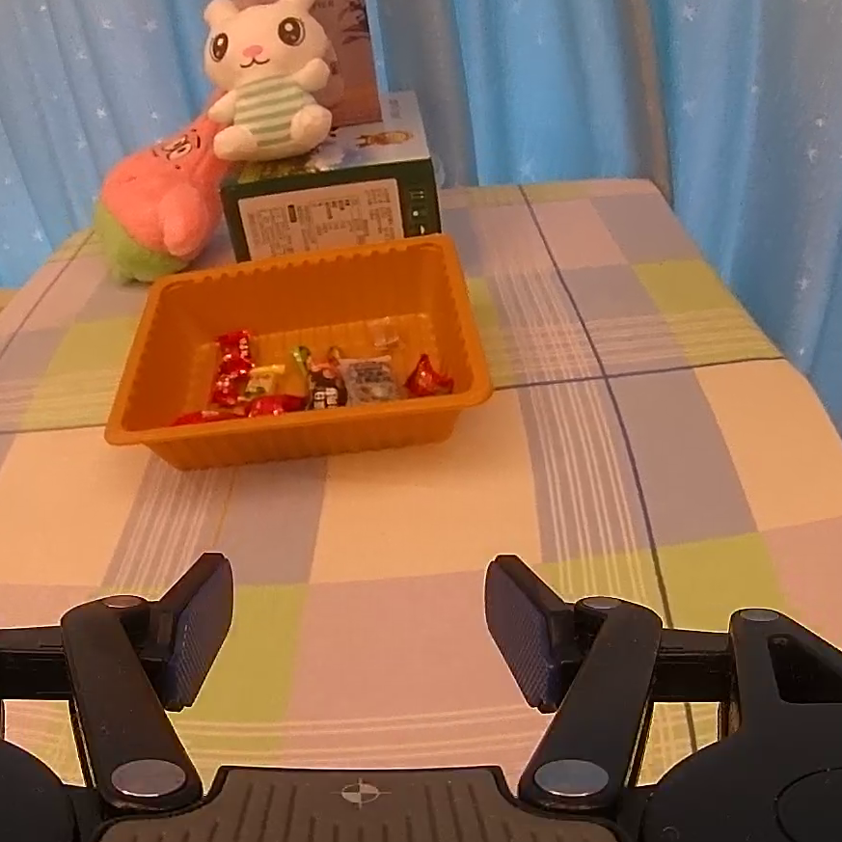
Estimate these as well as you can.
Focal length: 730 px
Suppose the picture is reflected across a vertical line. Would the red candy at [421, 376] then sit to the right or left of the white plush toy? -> left
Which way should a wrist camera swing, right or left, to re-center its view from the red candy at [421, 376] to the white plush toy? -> left
